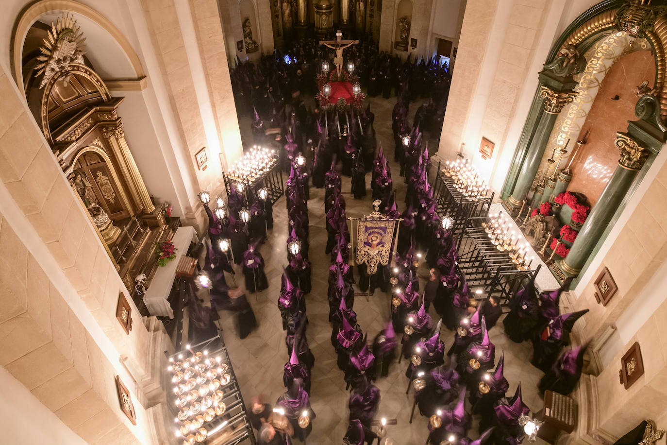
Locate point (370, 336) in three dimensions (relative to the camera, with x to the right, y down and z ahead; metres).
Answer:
(0.74, 2.31, 7.41)

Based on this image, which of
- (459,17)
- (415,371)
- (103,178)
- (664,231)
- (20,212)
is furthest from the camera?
(459,17)

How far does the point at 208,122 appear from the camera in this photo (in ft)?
32.6

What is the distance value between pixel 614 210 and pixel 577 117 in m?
2.66

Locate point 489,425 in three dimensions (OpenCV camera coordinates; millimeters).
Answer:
(2465, 3219, 5785)

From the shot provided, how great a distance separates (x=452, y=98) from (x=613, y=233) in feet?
20.6

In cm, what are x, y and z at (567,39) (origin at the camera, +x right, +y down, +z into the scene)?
(475, -371, 742)

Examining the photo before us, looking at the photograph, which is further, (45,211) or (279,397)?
(279,397)

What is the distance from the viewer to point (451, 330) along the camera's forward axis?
24.6ft

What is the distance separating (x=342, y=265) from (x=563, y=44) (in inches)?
251

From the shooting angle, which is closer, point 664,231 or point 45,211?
point 45,211

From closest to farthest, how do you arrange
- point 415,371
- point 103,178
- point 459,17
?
1. point 415,371
2. point 103,178
3. point 459,17

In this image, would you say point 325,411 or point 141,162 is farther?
point 141,162

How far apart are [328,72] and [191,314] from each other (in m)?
13.4

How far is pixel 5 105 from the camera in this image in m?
3.44

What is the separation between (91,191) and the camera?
744cm

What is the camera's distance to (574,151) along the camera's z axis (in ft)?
27.4

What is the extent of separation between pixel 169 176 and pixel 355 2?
19.8 meters

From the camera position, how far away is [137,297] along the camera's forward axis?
25.0 feet

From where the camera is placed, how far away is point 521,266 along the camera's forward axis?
291 inches

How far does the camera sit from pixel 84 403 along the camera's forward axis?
3705 millimetres

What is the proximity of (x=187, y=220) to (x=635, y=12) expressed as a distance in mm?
9822

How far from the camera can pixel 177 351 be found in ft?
22.1
